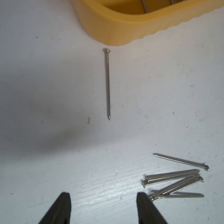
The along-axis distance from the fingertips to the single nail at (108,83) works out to 10.2 centimetres.
